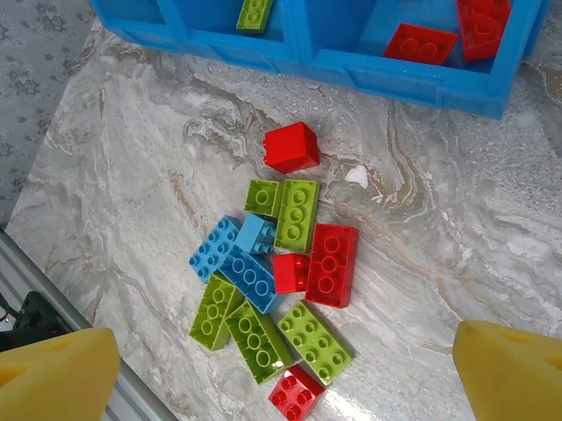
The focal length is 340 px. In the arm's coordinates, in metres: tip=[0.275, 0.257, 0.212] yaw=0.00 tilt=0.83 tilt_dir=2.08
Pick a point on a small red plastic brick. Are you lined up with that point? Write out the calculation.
Small red plastic brick: at (291, 145)
Spot straight below the gripper: (405, 313)
Offset right in the picture: about -0.074 m
Offset up in the picture: about 0.142 m
Picture right, in the arm's axes = (cos(yaw), sin(yaw)) = (cos(0.00), sin(0.00)) = (1.000, 0.000)
Picture up, in the arm's axes = (-sin(yaw), cos(yaw)) = (0.000, 1.000)
Move = offset right * picture right + offset up * picture up = -0.074 * (1.000, 0.000) + 0.142 * (0.000, 1.000) = (-0.074, 0.142) m
Target = tip + move = (0.275, 0.257) + (-0.074, 0.142) = (0.201, 0.399) m
Length of the move = sqrt((-0.074)^2 + 0.142^2) = 0.160 m
Lined up (within 0.02 m)? 0.160 >= 0.02, so no
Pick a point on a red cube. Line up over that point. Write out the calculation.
Red cube: at (290, 267)
Spot straight below the gripper: (405, 313)
Offset right in the picture: about -0.081 m
Offset up in the picture: about 0.037 m
Picture right, in the arm's axes = (cos(yaw), sin(yaw)) = (cos(0.00), sin(0.00)) = (1.000, 0.000)
Picture up, in the arm's axes = (-sin(yaw), cos(yaw)) = (0.000, 1.000)
Move = offset right * picture right + offset up * picture up = -0.081 * (1.000, 0.000) + 0.037 * (0.000, 1.000) = (-0.081, 0.037) m
Target = tip + move = (0.275, 0.257) + (-0.081, 0.037) = (0.194, 0.294) m
Length of the move = sqrt((-0.081)^2 + 0.037^2) = 0.089 m
Already lined up (within 0.02 m)? 0.089 >= 0.02, so no
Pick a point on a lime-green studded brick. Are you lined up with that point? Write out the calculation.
Lime-green studded brick: at (327, 355)
Spot straight below the gripper: (405, 313)
Offset right in the picture: about -0.063 m
Offset up in the picture: about -0.033 m
Picture right, in the arm's axes = (cos(yaw), sin(yaw)) = (cos(0.00), sin(0.00)) = (1.000, 0.000)
Picture up, in the arm's axes = (-sin(yaw), cos(yaw)) = (0.000, 1.000)
Move = offset right * picture right + offset up * picture up = -0.063 * (1.000, 0.000) + (-0.033) * (0.000, 1.000) = (-0.063, -0.033) m
Target = tip + move = (0.275, 0.257) + (-0.063, -0.033) = (0.212, 0.224) m
Length of the move = sqrt((-0.063)^2 + (-0.033)^2) = 0.071 m
Lined up (within 0.02 m)? 0.071 >= 0.02, so no
